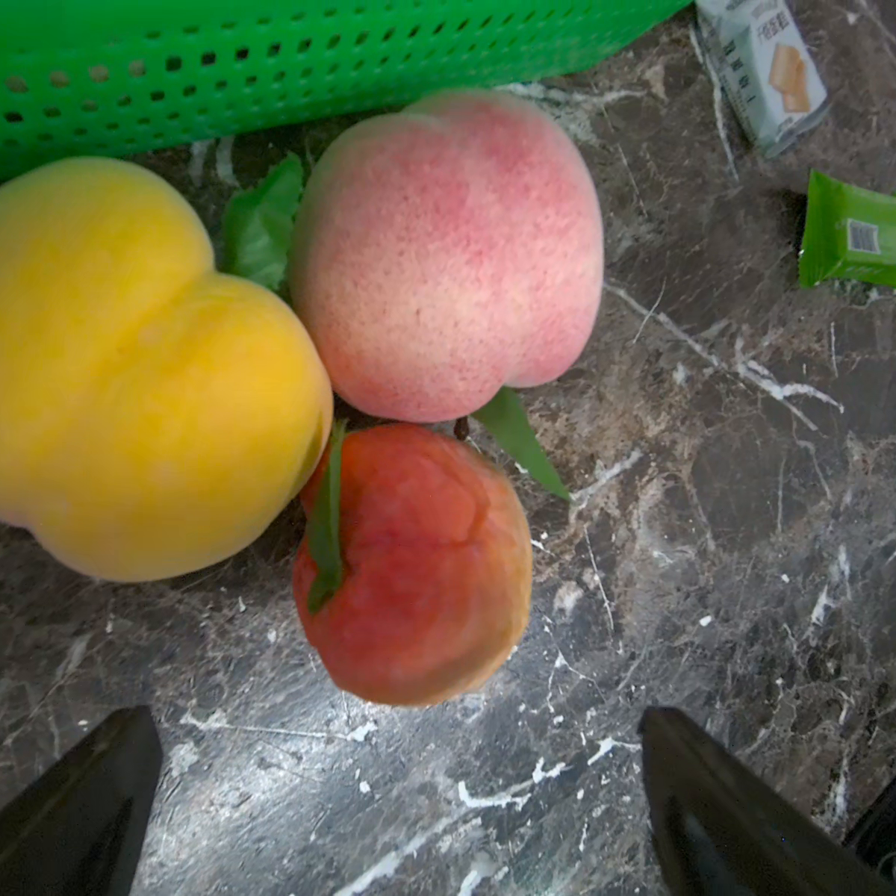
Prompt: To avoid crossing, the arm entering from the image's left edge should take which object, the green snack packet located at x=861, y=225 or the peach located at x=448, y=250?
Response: the peach

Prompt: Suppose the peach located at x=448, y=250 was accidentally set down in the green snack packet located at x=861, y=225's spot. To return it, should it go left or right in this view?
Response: left

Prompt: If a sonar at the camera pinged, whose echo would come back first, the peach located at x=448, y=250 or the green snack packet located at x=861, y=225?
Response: the peach

